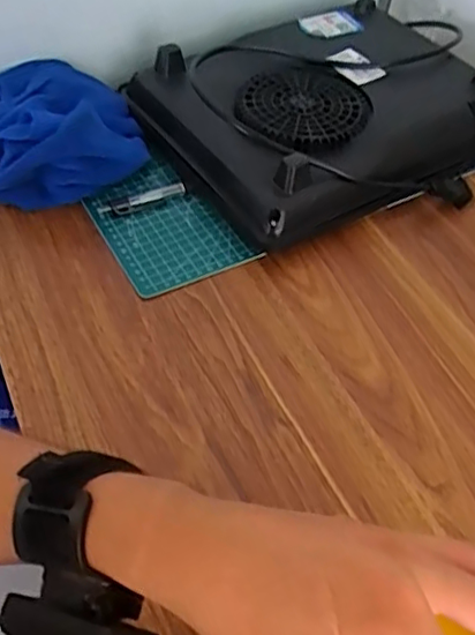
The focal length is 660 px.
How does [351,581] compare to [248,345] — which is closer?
[351,581]

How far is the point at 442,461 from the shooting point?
0.457 m

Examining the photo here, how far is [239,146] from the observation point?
0.613 metres

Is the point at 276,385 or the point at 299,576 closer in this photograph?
the point at 299,576

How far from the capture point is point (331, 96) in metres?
0.629

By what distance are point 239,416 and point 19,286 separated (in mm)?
222

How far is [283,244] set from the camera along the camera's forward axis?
0.564 m

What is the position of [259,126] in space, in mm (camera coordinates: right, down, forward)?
(20, -171, 588)

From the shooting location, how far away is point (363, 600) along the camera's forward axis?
0.227 m

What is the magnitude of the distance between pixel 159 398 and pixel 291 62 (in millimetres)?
385

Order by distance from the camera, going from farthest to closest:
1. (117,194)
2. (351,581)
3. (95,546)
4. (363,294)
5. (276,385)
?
(117,194), (363,294), (276,385), (95,546), (351,581)

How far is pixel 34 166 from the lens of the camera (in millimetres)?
595

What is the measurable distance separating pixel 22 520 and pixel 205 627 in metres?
0.090

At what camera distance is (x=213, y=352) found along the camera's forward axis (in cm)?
50.8

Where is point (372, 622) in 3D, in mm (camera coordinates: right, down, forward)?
(46, 104, 225)

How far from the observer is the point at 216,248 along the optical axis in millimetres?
581

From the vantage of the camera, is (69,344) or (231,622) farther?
(69,344)

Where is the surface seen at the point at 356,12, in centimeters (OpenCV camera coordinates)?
(13.6, -34.7, 74.6)

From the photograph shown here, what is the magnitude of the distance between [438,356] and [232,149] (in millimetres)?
272

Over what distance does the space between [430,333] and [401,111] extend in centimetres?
22.8

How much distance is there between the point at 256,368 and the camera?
0.500 metres

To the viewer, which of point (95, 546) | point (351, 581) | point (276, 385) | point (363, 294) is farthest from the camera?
point (363, 294)
